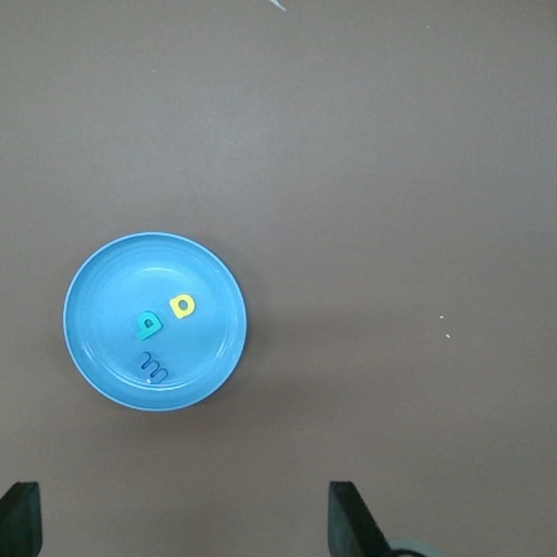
How far must I push the gripper forward so the fingertips line up with the blue plate seen at column 155, row 311? Approx. 38.3 cm.
The blue plate seen at column 155, row 311: how far above or below the gripper axis, as the wrist camera sees it? Up 2.4 cm.
how much left or right till im lined up with the blue plate seen at column 155, row 311 Left 5.8 cm.
